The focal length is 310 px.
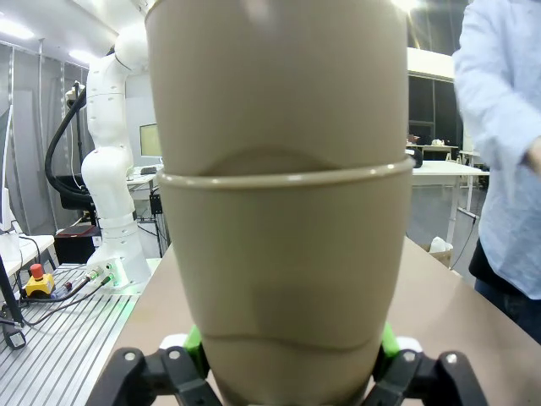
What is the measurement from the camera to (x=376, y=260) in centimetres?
7.9

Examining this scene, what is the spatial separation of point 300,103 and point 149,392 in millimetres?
107

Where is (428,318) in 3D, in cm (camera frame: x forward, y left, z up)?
(40.3, -24.2, -16.1)

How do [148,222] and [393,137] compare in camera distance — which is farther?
[148,222]

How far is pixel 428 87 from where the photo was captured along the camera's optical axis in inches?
217.09

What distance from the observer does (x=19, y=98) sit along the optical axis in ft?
8.82

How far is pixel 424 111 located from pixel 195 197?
6.87 metres

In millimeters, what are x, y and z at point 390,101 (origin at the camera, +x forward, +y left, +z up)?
(68, -30, 28)

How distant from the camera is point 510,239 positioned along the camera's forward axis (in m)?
0.44

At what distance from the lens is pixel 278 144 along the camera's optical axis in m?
0.07

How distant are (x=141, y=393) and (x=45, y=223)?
4652 millimetres

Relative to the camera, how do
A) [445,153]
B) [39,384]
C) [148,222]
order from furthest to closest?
[445,153]
[148,222]
[39,384]

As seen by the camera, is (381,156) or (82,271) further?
(82,271)

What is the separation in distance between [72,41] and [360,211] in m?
4.77

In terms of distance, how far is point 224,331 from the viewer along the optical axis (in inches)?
3.46

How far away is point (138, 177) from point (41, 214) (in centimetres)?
232.0

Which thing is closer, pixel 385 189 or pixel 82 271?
pixel 385 189

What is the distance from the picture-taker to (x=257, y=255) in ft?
0.24

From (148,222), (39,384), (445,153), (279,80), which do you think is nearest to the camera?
(279,80)

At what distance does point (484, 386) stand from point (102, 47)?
5231mm

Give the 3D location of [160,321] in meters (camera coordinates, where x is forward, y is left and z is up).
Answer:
(0.435, 0.174, -0.171)

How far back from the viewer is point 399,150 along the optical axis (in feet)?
0.24

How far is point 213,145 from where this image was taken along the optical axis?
2.69 inches
